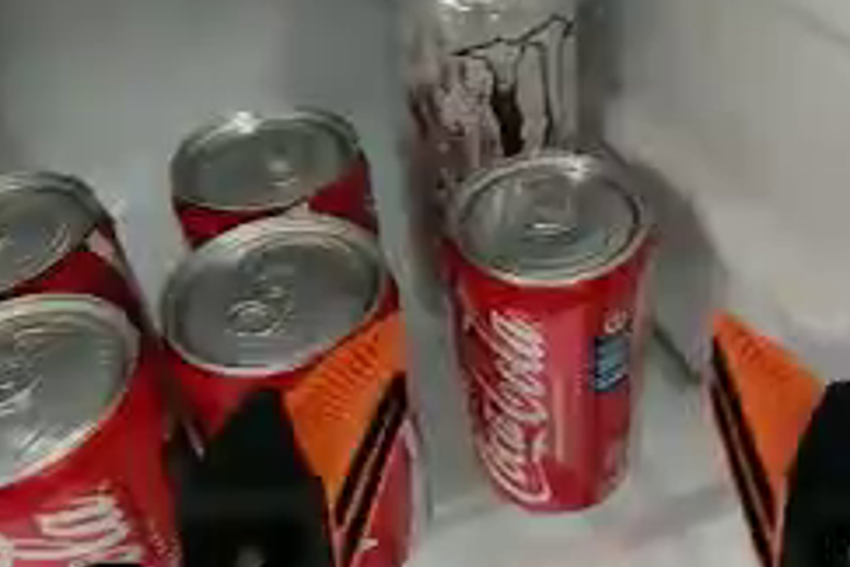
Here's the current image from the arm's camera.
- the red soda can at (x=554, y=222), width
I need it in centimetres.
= 4.9
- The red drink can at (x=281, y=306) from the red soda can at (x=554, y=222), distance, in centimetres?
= 7.1
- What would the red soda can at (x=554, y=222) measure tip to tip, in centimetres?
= 11.0
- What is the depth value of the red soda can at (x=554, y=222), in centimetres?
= 21.9
